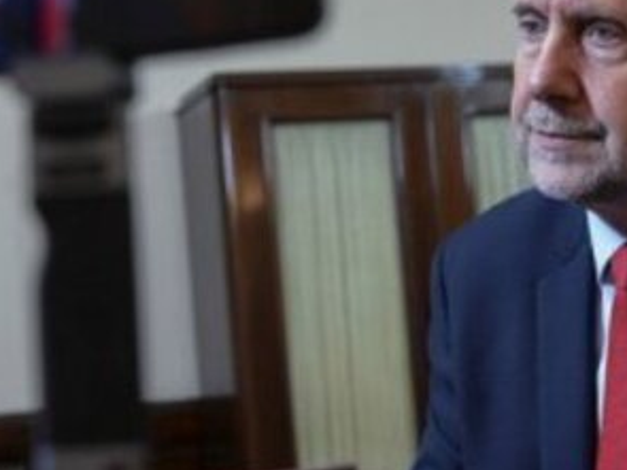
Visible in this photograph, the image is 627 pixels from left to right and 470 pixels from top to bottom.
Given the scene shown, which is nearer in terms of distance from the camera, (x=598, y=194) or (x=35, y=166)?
(x=35, y=166)

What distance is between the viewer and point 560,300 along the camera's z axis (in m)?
1.74

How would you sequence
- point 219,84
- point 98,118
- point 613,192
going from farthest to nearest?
1. point 219,84
2. point 613,192
3. point 98,118

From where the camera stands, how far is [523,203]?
6.11 feet

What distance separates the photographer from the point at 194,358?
5217 mm

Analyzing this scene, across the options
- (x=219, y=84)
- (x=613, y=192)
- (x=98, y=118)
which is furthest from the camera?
(x=219, y=84)

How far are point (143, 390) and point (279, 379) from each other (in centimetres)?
427

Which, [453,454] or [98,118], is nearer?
[98,118]

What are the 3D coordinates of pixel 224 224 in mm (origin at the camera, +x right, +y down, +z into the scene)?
(-219, -26, 4823)

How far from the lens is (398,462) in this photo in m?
4.97

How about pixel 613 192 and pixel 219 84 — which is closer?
pixel 613 192

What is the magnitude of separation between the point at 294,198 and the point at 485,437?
3.20 m

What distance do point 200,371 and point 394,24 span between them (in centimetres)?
110

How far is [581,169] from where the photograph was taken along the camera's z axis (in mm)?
1673

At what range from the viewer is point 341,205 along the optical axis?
4971 millimetres

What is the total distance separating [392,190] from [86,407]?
4.45 m

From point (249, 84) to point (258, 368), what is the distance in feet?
2.31

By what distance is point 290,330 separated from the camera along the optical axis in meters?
4.86

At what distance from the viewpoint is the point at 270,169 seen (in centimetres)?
488

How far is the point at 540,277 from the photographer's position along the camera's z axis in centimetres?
178

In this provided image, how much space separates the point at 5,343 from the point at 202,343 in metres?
0.51

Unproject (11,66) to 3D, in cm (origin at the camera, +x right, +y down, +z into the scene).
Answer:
(-9, -5, 59)

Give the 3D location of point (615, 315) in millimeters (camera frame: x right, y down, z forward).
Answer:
(261, 70, 1676)
